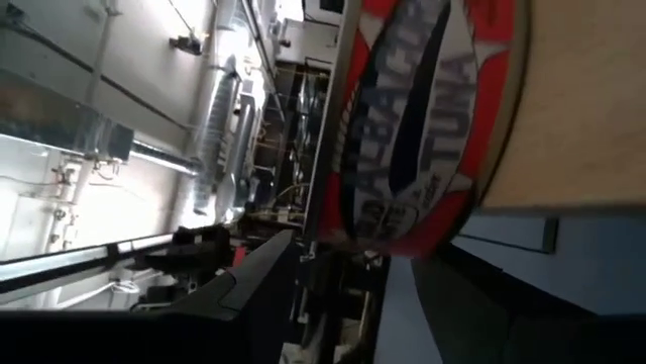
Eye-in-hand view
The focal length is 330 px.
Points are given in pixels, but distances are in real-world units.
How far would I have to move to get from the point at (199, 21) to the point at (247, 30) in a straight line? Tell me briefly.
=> 2.5 feet
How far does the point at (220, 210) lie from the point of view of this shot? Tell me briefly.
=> Roughly 16.6 feet from the viewpoint.
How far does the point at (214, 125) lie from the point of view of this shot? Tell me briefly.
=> About 14.5 feet from the camera.
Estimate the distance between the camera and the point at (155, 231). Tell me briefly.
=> Somewhere near 13.3 feet.
